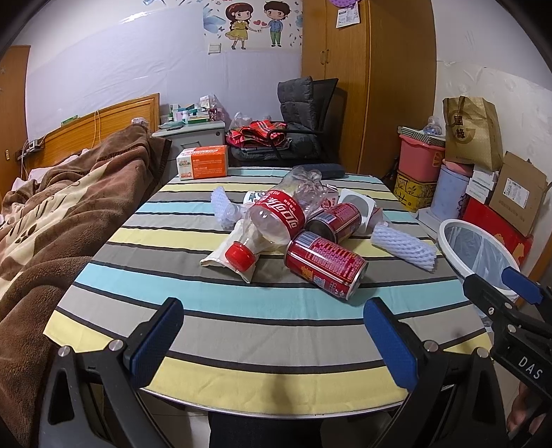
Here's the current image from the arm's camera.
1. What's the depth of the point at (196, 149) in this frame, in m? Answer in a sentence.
The point at (196, 149) has a depth from the camera of 0.521 m.
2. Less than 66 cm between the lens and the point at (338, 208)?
yes
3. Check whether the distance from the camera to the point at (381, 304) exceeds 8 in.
no
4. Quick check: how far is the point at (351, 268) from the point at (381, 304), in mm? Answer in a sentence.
From the point at (351, 268) to the point at (381, 304) it is 108 mm.
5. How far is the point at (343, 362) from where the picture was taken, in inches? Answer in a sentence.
The camera is separated from the point at (343, 362) by 6.2 in.
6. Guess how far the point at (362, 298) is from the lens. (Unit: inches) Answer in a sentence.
In this image, the depth of the point at (362, 298) is roughly 8.8 in.
